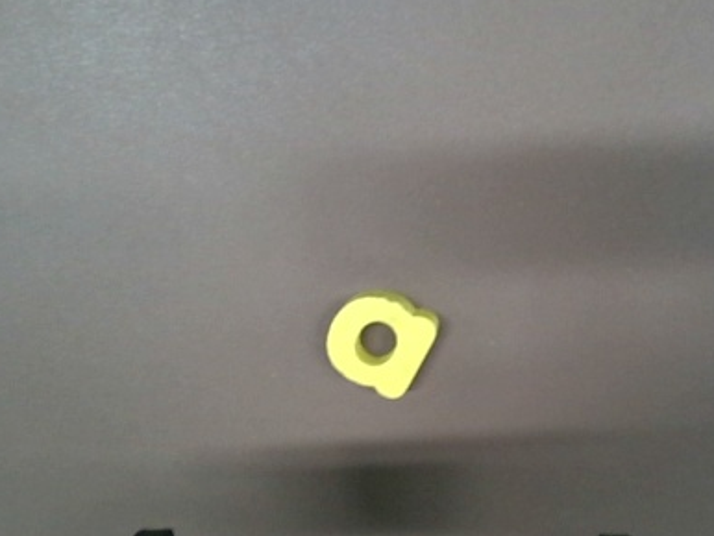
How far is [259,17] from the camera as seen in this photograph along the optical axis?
0.587 feet

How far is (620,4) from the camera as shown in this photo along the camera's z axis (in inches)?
6.52

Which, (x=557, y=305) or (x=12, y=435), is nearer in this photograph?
(x=557, y=305)

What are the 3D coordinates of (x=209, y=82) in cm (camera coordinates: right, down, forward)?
(-3.6, -4.6, 18.4)

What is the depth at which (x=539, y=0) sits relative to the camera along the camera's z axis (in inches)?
6.62

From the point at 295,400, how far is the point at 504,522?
0.07 metres

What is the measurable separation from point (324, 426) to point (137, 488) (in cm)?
5.9

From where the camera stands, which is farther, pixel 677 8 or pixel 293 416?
pixel 293 416

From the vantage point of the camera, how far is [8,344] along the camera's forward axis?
8.17 inches

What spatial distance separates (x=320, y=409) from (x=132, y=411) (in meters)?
0.05

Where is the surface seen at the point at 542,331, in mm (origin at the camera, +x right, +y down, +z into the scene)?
(49, 17, 185)

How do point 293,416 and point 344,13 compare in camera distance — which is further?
point 293,416

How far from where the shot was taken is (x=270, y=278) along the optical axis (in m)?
0.19

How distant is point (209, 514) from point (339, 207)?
0.321 feet

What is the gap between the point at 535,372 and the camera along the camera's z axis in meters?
0.19

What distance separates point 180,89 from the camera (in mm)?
186

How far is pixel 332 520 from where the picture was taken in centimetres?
20.5

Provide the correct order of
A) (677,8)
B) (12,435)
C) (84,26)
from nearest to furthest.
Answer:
(677,8)
(84,26)
(12,435)

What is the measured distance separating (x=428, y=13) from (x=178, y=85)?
0.06 m

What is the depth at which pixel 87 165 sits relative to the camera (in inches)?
7.61

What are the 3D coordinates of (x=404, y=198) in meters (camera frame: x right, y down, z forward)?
(0.012, -0.018, 0.183)

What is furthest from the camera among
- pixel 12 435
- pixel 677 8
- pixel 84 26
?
pixel 12 435

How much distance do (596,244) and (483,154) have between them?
0.04 metres
